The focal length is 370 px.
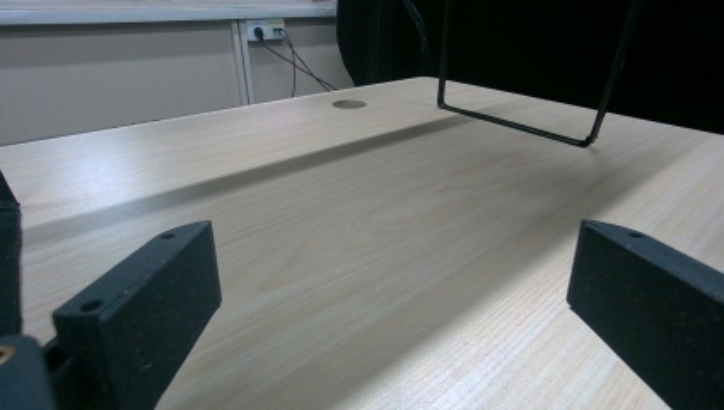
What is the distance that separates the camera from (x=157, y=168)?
0.367 m

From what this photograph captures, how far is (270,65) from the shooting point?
1.638 meters

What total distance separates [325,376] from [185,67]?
1.560m

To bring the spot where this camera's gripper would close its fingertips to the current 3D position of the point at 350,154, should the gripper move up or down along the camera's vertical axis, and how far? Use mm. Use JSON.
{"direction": "up", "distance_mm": 62}

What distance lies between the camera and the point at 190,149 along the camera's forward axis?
0.413 m

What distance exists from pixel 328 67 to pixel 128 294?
189.3cm

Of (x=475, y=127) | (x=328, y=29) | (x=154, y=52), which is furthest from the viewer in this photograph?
(x=328, y=29)

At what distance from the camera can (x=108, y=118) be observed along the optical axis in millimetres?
1337

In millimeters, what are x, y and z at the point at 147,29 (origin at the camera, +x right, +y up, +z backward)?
(-761, 623, -1304)

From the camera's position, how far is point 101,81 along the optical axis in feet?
4.197

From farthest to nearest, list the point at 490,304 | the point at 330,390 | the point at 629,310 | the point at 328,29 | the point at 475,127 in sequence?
1. the point at 328,29
2. the point at 475,127
3. the point at 490,304
4. the point at 330,390
5. the point at 629,310

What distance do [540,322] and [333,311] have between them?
10.6cm

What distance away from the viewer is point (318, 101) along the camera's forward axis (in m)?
0.602

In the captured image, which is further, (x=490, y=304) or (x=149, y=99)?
(x=149, y=99)

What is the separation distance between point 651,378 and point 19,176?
0.483 metres

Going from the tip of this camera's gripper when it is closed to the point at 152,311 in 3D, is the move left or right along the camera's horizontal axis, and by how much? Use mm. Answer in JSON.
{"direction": "left", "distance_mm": 48}

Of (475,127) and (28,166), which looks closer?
(28,166)

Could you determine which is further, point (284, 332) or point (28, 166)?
point (28, 166)

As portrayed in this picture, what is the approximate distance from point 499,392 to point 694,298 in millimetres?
108

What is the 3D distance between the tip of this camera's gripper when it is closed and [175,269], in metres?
0.062

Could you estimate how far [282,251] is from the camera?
241 mm

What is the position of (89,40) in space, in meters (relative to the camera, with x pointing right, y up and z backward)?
(-0.901, 0.547, -1.216)

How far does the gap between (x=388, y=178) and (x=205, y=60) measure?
1.412m

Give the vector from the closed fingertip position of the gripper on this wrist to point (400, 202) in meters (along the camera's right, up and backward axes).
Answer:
(0.021, 0.010, -0.185)

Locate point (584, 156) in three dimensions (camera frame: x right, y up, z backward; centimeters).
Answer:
(23.4, 5.2, -38.7)

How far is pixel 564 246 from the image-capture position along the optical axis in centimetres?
24.6

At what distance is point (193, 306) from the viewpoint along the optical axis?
0.264ft
